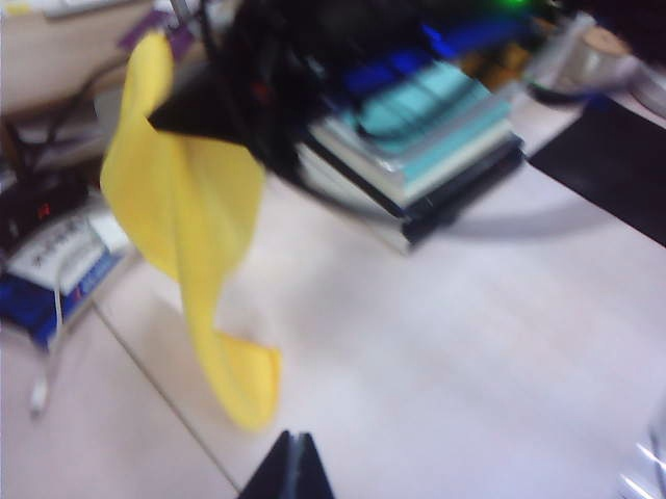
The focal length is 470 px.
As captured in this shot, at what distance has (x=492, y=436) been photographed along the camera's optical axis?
1.549 ft

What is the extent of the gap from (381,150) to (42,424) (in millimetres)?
454

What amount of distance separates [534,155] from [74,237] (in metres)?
0.682

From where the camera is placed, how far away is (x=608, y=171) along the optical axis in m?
0.776

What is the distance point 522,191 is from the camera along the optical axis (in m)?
0.725

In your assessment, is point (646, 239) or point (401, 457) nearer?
point (401, 457)

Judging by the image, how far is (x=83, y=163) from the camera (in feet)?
1.882

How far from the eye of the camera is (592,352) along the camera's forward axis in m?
0.551

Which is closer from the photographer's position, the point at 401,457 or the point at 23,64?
the point at 401,457

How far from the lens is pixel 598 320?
1.910 ft

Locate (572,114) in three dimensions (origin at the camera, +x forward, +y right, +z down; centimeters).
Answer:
(87.8, 42.7, -25.1)

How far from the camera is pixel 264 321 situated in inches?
20.66

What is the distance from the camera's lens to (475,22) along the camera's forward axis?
200mm

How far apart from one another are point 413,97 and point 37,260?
513 millimetres

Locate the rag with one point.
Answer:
[182, 208]

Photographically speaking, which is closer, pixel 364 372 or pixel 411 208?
pixel 364 372

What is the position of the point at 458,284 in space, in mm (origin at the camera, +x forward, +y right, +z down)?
(593, 146, 42)

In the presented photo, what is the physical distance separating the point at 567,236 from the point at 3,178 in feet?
2.338
